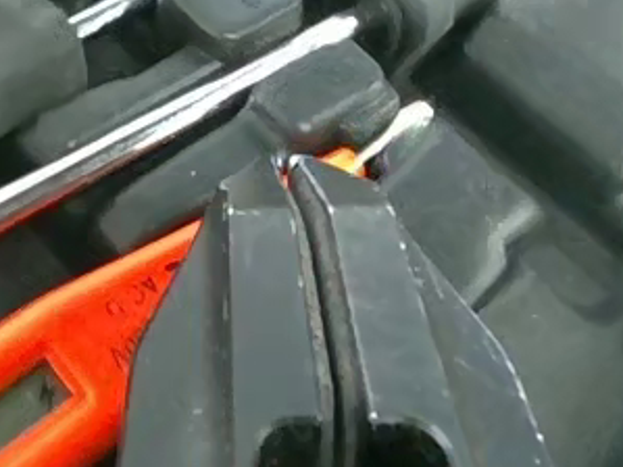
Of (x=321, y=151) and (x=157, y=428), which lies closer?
(x=157, y=428)

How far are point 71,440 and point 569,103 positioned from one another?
95 millimetres

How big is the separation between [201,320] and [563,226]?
0.090 metres

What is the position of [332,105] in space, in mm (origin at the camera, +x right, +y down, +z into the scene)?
(3, -19, 122)

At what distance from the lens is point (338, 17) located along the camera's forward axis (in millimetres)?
139

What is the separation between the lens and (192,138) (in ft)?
0.400

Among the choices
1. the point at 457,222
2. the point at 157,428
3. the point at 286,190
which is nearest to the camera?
the point at 157,428

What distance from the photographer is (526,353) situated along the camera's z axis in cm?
12.7

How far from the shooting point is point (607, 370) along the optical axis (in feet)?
0.428

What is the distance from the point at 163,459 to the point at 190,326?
1.3 cm

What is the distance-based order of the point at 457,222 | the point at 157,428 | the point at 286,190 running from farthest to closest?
the point at 457,222 → the point at 286,190 → the point at 157,428

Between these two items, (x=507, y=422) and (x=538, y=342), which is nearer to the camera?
(x=507, y=422)

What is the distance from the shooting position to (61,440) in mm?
89

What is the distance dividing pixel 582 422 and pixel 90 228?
0.075 meters

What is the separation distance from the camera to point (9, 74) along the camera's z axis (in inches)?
4.20

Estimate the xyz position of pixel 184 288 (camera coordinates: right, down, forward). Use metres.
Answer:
(-0.011, 0.005, 0.071)

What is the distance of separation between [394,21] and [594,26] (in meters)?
0.037

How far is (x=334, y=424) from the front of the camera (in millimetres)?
63

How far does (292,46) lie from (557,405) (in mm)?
66

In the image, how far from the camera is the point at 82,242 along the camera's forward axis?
0.371ft

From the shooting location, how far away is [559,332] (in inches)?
5.16

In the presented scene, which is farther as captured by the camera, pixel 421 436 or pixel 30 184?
pixel 30 184

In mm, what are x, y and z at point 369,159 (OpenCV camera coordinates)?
(9, -11, 126)
